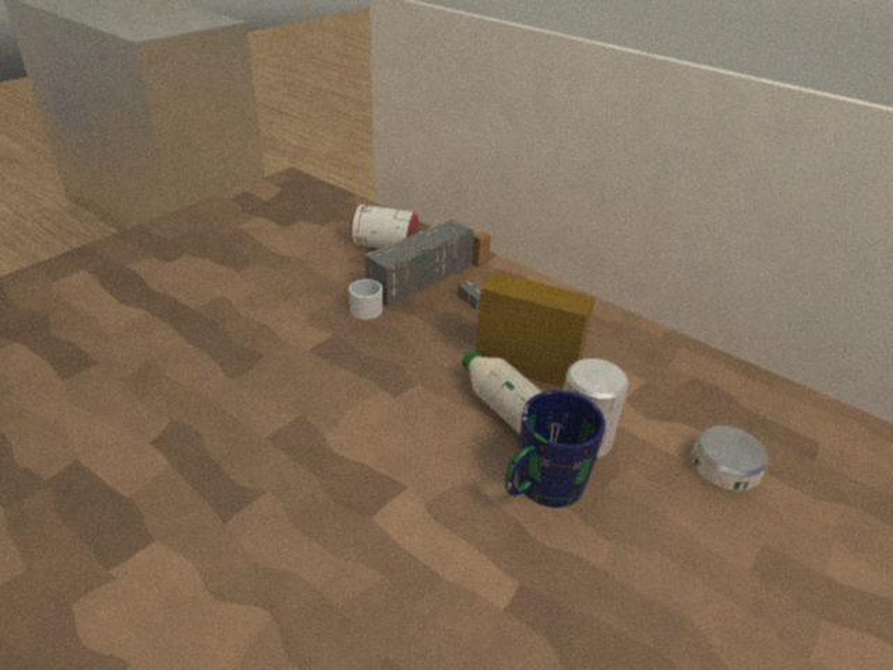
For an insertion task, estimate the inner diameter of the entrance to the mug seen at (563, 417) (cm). 8.4 cm.
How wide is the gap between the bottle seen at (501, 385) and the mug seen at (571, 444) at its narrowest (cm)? 2.0 cm.
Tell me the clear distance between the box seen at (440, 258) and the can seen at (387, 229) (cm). 3.3 cm.
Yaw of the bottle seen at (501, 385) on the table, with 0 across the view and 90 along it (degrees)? 55 deg.
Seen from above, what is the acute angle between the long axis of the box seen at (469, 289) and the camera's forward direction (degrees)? 36 deg.
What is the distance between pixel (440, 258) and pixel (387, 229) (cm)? 12.5 cm.
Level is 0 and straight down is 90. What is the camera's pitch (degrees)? 37 deg.
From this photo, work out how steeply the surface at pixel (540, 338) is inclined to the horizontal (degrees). 90 deg.
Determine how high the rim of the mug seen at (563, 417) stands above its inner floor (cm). 10.5 cm.
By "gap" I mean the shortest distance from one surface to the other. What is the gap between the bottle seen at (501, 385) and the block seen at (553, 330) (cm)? 1.9 cm.
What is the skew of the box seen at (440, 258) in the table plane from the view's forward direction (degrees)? 44 deg.
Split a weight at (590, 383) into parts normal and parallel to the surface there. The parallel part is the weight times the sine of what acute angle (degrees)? 1 deg.
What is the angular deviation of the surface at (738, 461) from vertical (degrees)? 90 deg.
